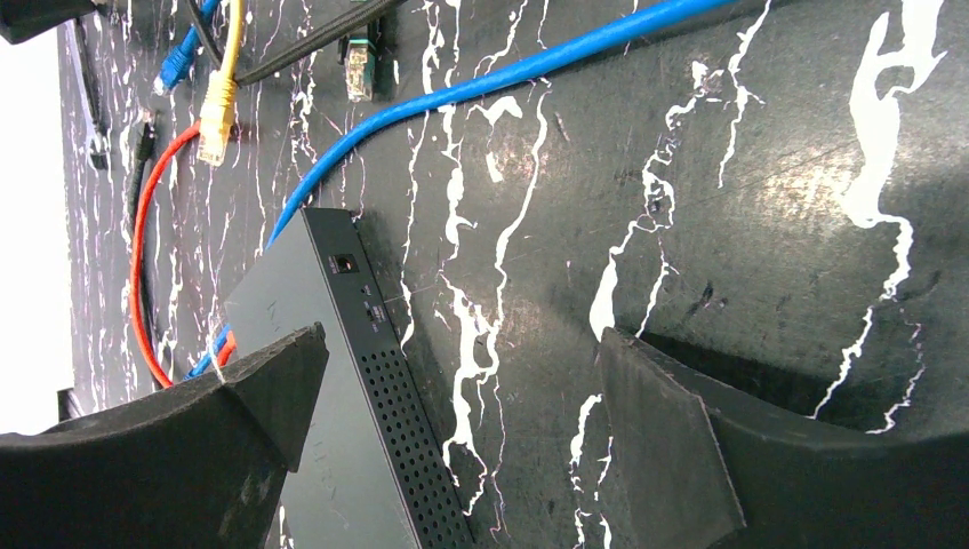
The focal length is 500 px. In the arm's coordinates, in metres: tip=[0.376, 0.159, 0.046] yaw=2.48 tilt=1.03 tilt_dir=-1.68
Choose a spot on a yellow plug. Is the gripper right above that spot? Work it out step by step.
Yellow plug: at (216, 114)
Going straight down, the gripper lands at: (524, 325)
Error right in the image ≈ -0.166 m
Error up in the image ≈ 0.098 m
Image right, in the arm's axes = (cos(yaw), sin(yaw)) = (cos(2.48), sin(2.48)) = (-0.789, 0.614)
Image up, in the arm's axes = (-sin(yaw), cos(yaw)) = (-0.614, -0.789)
Move = error right × image right + error up × image up = -0.166 × (-0.789, 0.614) + 0.098 × (-0.614, -0.789) = (0.071, -0.179) m
Goal = tip + move = (0.376, 0.159) + (0.071, -0.179) = (0.447, -0.020) m
Length of the move = √(0.071² + (-0.179)²) = 0.193 m
Lined up (within 0.02 m)? 0.193 ≥ 0.02, so no
